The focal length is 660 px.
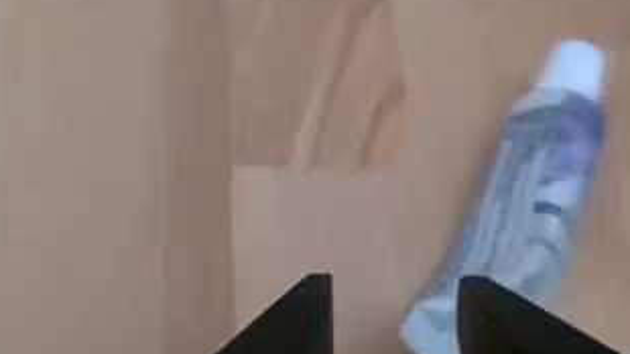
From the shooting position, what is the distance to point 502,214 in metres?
0.15

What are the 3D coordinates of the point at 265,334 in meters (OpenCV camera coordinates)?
(-0.006, 0.020, 0.082)

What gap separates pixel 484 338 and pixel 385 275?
0.200 feet

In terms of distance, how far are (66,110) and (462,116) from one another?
0.10 m

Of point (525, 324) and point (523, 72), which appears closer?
point (525, 324)

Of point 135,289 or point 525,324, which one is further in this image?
point 135,289

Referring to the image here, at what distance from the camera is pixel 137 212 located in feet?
0.46

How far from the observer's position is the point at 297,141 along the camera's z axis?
0.16 m

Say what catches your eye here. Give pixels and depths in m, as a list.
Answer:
- small toothpaste tube (517, 220): 0.145 m

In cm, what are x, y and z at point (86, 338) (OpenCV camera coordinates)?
(-4.4, 3.1, 12.7)

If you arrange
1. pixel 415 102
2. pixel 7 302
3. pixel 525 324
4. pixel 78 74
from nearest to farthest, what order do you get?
pixel 525 324
pixel 7 302
pixel 78 74
pixel 415 102

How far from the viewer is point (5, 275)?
0.13 meters

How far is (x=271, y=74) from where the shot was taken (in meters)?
0.16

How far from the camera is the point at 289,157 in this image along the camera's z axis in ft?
0.51

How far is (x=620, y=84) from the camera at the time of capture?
0.20m

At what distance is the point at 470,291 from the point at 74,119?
9.4cm

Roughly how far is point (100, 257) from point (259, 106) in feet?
0.17

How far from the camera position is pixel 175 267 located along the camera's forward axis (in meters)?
0.14
